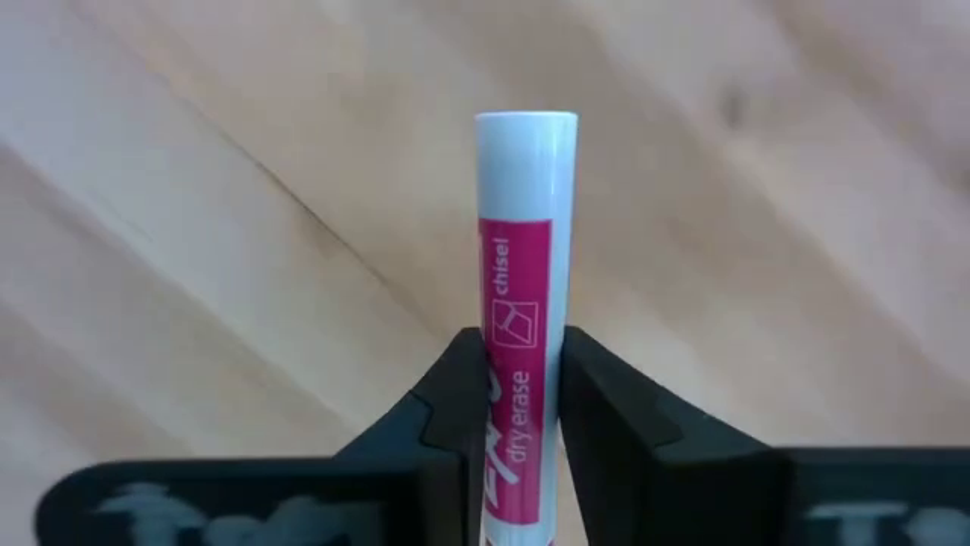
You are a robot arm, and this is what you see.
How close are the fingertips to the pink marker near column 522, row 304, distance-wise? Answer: 0.024 metres.
